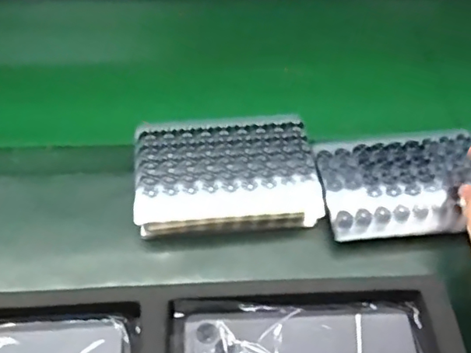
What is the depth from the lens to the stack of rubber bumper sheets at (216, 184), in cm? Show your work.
Edge pixels: (133, 182), (316, 168)
Real span parallel to the image plane ≈ 16.5 cm
Apparent span = √((316 − 133)² + (182 − 168)²) = 184 px
Focal length ≈ 540 px
Depth = focal length × real span / apparent span = 540 × 16.5 / 184 = 48.4 cm
